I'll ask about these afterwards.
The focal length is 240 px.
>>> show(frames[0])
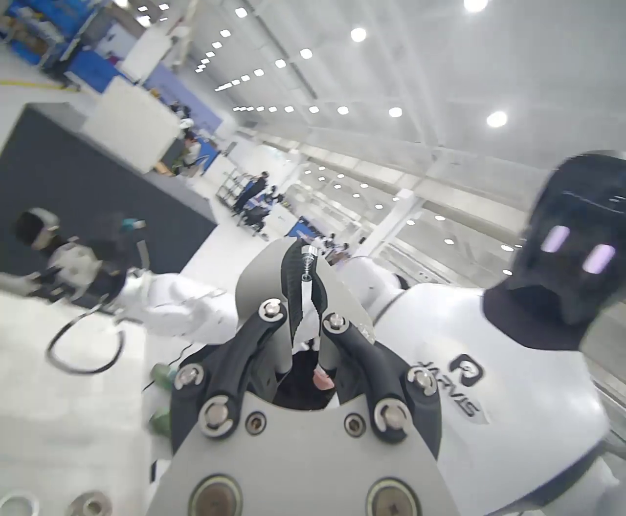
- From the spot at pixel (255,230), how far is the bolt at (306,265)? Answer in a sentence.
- A straight line from the spot at pixel (255,230) to the bolt at (306,265) would be 18.8 ft long.
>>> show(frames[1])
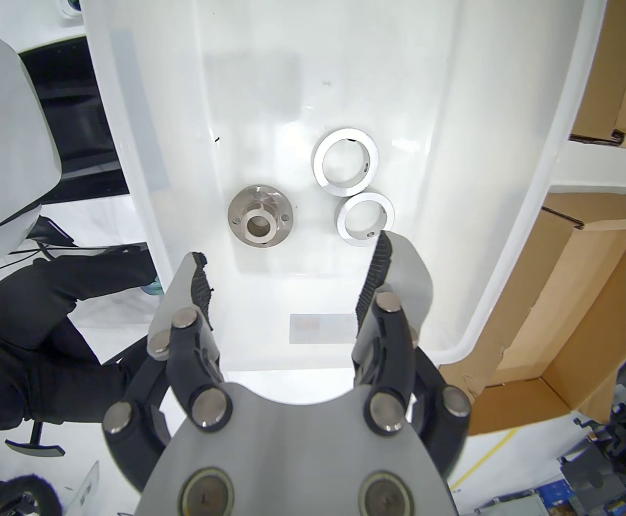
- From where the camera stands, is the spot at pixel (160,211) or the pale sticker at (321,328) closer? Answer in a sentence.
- In the depth comparison of the spot at pixel (160,211) and the pale sticker at (321,328), the closer one is the spot at pixel (160,211).
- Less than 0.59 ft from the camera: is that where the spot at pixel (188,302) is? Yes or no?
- yes
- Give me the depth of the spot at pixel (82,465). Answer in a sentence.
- The image puts the spot at pixel (82,465) at a depth of 8.0 ft.
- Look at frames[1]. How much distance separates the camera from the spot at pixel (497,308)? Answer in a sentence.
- Along the camera's viewing axis, the spot at pixel (497,308) is 0.7 ft out.
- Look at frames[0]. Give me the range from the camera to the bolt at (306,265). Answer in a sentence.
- The bolt at (306,265) is at a depth of 0.4 ft.
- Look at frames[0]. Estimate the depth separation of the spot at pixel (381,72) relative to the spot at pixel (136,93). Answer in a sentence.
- The spot at pixel (381,72) is more remote from the camera than the spot at pixel (136,93) by 10.1 ft.
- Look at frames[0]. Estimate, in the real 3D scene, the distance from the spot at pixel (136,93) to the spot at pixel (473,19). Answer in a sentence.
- The 3D distance between the spot at pixel (136,93) and the spot at pixel (473,19) comes to 11.8 ft.
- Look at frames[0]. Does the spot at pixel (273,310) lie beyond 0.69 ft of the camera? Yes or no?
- no
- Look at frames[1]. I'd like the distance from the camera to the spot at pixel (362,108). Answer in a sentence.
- Seen from the camera, the spot at pixel (362,108) lies at a depth of 0.6 ft.
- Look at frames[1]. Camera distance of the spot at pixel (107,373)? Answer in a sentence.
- The spot at pixel (107,373) is at a depth of 2.4 ft.
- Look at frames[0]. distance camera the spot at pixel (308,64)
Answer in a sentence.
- As far as I can tell, the spot at pixel (308,64) is 15.6 ft from the camera.
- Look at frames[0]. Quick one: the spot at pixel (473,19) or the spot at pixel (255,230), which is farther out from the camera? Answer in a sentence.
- Of the two, the spot at pixel (255,230) and the spot at pixel (473,19), the farther is the spot at pixel (255,230).
